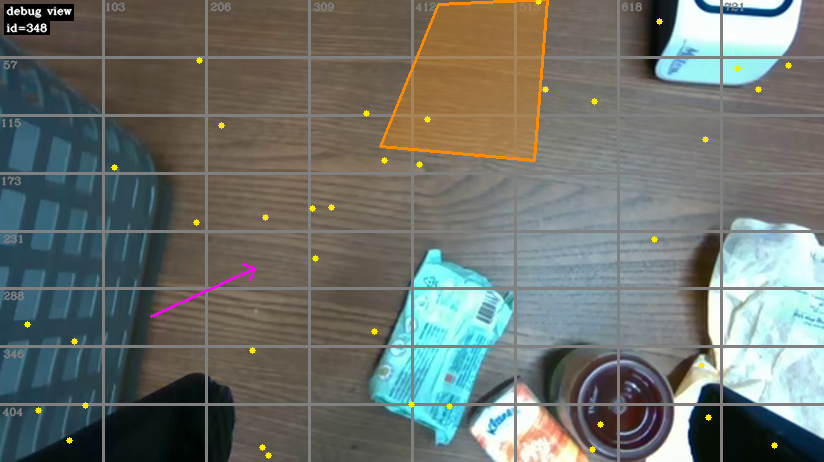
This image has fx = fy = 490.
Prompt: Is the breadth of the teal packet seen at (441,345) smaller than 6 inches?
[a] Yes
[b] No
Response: a

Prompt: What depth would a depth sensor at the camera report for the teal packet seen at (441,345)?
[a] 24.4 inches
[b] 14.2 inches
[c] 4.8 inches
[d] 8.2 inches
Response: b

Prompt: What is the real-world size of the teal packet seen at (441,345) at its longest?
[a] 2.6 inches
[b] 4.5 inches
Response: b

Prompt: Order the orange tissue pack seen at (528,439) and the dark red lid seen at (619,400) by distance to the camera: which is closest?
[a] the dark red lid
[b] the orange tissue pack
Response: a

